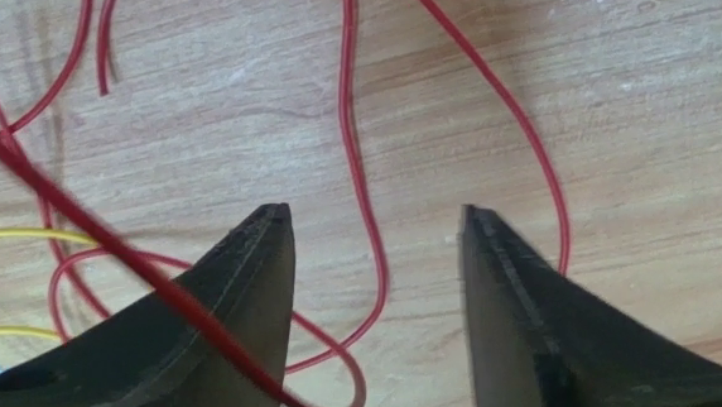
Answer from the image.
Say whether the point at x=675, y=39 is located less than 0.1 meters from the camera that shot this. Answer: No
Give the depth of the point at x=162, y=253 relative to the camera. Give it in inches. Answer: 8.1 inches
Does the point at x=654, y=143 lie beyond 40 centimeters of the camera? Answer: No
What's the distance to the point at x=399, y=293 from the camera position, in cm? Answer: 20.2 centimeters
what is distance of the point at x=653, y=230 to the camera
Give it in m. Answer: 0.185 meters
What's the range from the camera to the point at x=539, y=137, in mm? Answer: 178 millimeters
